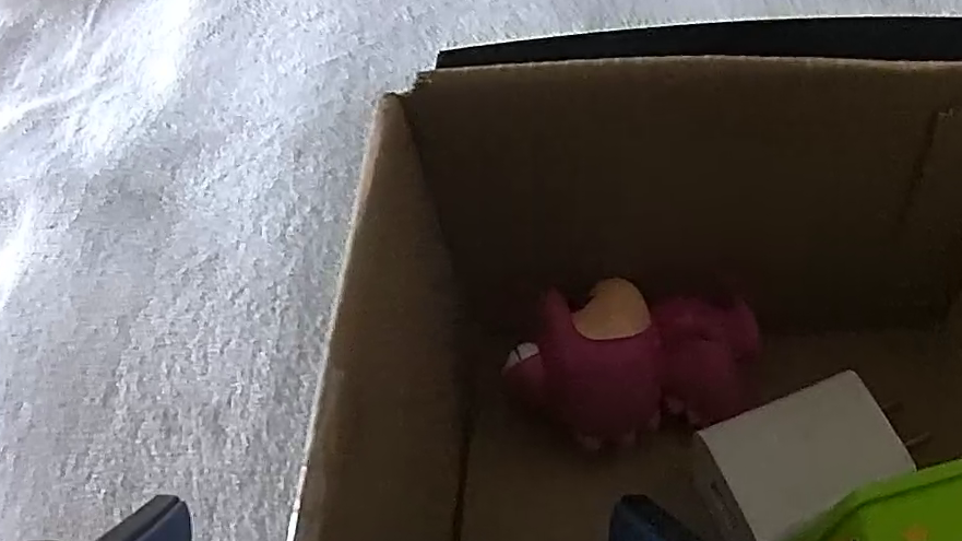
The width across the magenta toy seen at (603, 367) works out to 4 cm.
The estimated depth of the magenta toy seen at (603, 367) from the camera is 19 cm.
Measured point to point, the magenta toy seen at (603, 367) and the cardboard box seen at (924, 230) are 9 cm apart.
